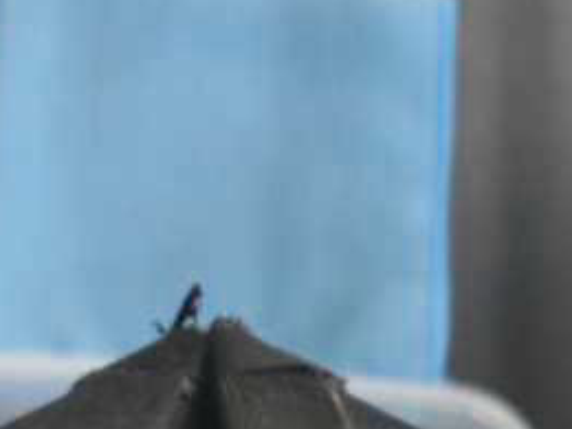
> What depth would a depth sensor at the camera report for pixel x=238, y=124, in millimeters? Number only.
426
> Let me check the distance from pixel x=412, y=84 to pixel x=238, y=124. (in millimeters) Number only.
56
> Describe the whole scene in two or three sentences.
A blurry, light blue sheet-like area fills most of the view, with a grey area along the right side. A pale, rounded edge runs behind the dark gripper at the bottom, and a small dark bit with a hint of red sticks up near the gripper's tip.
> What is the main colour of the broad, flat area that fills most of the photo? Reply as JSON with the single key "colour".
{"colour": "blue"}
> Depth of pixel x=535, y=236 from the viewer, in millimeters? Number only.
424
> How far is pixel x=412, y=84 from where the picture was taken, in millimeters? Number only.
436
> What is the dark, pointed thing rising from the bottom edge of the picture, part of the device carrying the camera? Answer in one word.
Gripper
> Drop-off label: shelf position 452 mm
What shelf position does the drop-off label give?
The label gives a shelf position of 452 mm.
